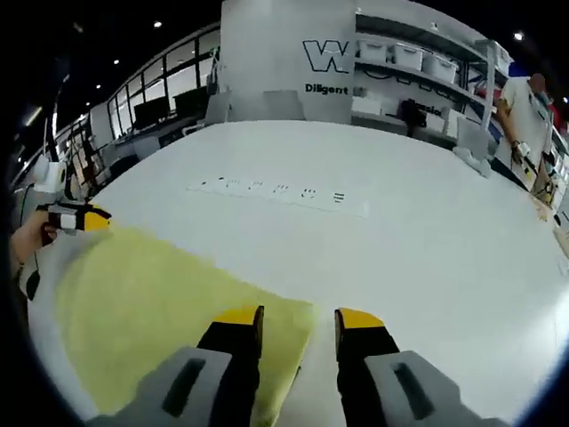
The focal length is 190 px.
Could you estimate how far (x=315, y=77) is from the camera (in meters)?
1.781

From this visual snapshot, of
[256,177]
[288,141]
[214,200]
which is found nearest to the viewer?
[214,200]

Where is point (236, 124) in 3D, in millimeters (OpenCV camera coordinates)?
(-268, -446, 742)

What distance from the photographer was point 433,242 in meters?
0.183

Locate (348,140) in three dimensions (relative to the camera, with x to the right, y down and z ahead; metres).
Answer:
(0.153, -0.238, 0.488)

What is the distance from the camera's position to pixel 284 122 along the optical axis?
0.712 meters

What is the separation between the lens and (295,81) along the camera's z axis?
1852mm

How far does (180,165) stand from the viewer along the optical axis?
1.264 ft

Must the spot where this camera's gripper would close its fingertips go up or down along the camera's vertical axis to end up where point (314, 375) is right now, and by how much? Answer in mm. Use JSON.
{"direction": "down", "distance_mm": 48}

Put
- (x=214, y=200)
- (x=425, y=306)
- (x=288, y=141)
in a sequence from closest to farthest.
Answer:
(x=425, y=306)
(x=214, y=200)
(x=288, y=141)

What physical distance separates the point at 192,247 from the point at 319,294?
0.144 meters

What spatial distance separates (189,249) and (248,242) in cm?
6.9

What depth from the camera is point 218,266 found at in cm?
16.8

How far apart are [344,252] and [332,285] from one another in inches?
1.60

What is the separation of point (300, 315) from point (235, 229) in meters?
0.127

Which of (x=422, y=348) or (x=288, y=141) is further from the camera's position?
(x=288, y=141)

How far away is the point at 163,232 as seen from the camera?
0.673 feet

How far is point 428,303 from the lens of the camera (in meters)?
0.127

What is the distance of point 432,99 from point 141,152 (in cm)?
356.7

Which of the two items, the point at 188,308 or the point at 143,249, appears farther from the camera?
the point at 143,249

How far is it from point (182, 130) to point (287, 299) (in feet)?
7.531

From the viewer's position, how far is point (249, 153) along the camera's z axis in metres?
0.405

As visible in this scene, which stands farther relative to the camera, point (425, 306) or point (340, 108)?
point (340, 108)

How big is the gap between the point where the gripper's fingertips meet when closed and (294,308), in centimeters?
1.5

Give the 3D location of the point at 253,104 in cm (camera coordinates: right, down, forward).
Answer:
(-52.7, -152.0, 202.1)

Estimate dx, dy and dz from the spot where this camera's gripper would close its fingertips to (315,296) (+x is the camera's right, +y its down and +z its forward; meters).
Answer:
(0.005, 0.005, 0.017)

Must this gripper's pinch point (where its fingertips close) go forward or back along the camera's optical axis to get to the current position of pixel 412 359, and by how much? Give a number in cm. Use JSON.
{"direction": "back", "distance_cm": 7.9}
